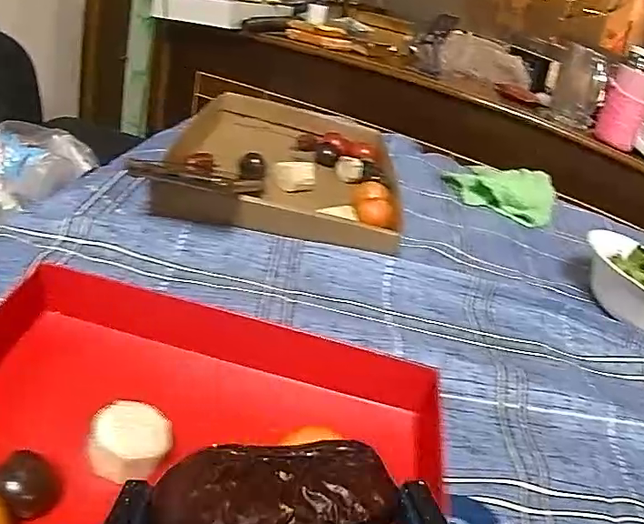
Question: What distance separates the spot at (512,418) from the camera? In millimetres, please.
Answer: 322

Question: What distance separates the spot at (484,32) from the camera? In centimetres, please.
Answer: 106.9

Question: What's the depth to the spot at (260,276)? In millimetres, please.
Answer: 397

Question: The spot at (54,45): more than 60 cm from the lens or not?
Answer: Yes

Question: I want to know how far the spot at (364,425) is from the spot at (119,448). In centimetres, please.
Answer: 13.2

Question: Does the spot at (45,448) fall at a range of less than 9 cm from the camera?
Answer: No

